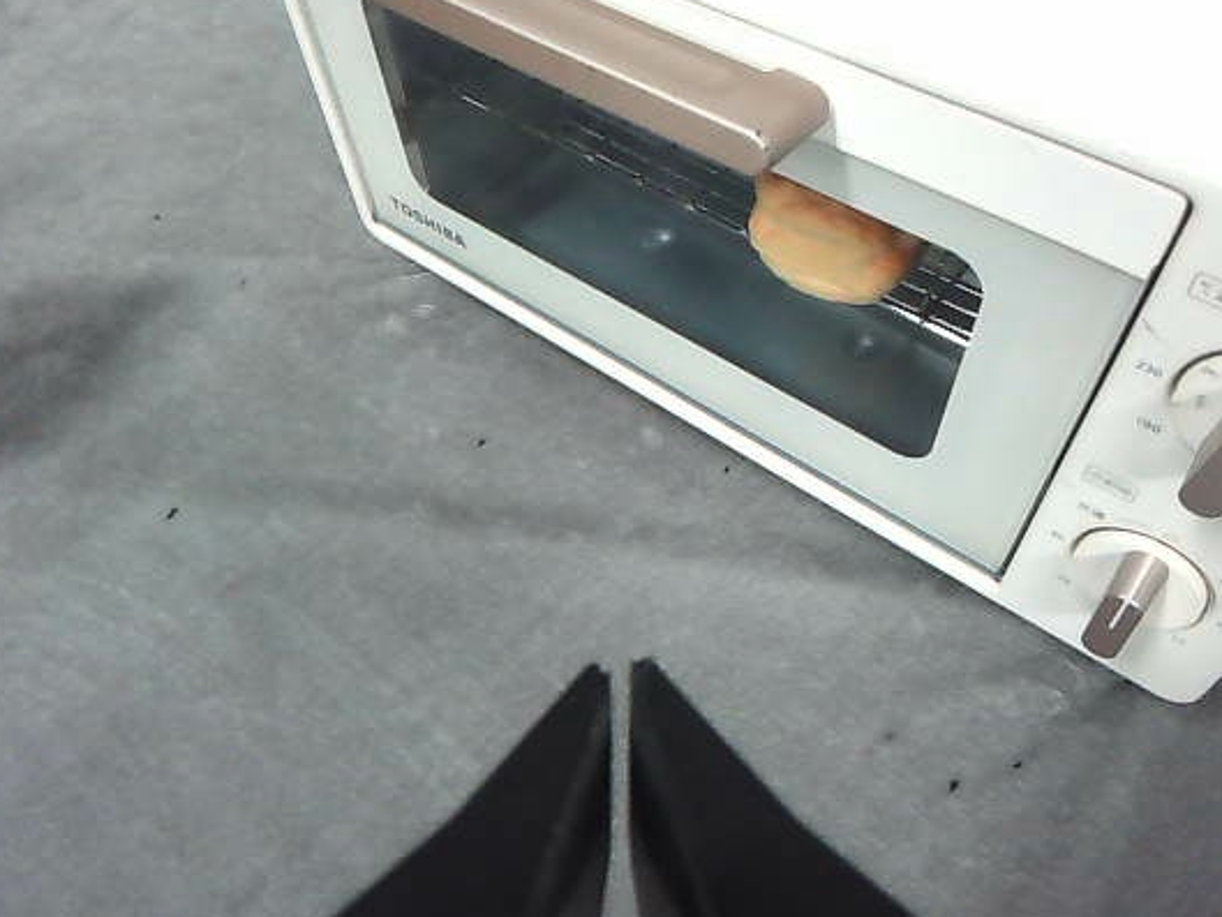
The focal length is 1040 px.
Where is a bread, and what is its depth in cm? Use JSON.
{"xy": [818, 243], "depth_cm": 31.3}
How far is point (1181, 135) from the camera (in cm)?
20.2
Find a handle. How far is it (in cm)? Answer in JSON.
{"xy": [738, 114], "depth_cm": 23.0}
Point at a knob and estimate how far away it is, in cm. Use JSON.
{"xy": [1137, 583], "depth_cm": 27.1}
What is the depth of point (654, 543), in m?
0.390
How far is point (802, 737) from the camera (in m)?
0.346
